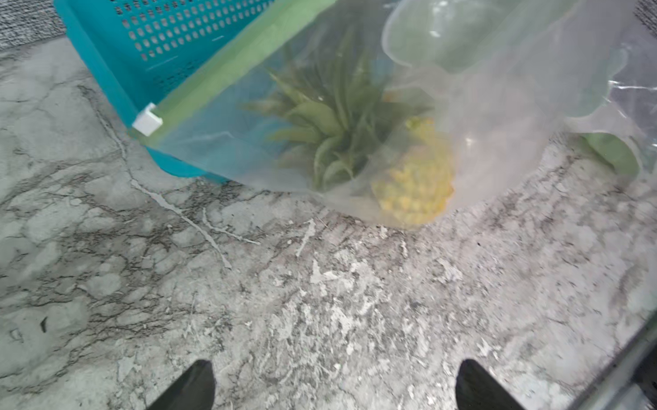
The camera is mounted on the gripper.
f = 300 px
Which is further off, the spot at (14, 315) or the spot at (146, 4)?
spot at (146, 4)
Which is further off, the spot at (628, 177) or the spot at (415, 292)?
spot at (628, 177)
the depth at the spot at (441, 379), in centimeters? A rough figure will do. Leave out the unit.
33
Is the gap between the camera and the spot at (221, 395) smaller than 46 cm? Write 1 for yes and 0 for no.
1
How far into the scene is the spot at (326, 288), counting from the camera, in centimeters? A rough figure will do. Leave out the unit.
34
